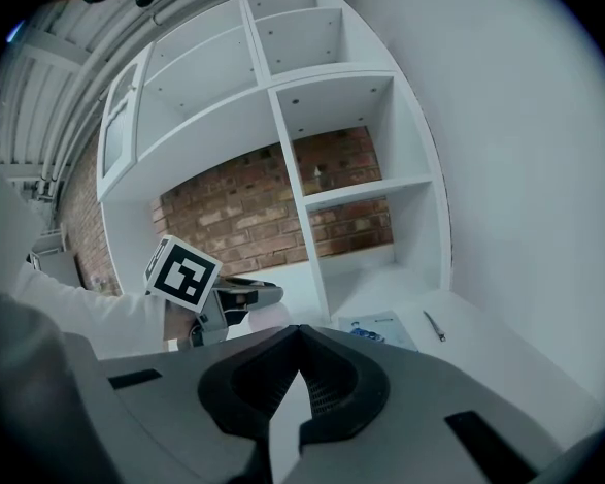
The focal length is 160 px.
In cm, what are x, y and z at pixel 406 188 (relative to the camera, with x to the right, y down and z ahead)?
(25.5, -13.4, 33.0)

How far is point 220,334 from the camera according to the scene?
18.0 cm

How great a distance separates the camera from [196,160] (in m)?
0.422

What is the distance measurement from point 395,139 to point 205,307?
0.497 m

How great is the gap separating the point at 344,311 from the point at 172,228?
818mm

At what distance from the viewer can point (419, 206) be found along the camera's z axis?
0.979 feet

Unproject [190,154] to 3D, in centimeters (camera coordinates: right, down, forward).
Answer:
(-33.5, -26.3, 37.5)

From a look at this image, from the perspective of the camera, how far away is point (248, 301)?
20.4 cm

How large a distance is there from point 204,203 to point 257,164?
281 mm

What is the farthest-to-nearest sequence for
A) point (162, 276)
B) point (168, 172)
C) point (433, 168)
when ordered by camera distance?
point (168, 172) > point (433, 168) > point (162, 276)

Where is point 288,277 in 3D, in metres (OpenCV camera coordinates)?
(-0.051, 0.123, 0.535)

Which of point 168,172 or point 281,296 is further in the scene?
point 168,172

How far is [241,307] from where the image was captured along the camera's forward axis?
0.202 m

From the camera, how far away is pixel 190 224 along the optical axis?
620 mm

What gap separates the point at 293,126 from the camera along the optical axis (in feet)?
1.244

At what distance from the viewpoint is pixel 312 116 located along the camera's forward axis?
348 mm

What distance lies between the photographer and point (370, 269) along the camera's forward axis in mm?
482

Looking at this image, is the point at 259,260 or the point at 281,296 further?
the point at 259,260

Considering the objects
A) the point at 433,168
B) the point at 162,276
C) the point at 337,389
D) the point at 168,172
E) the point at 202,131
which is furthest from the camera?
the point at 168,172

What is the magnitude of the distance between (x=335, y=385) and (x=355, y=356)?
22mm

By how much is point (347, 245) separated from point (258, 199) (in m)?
0.384

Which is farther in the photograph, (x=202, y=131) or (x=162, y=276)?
(x=202, y=131)

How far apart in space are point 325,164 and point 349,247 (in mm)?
321
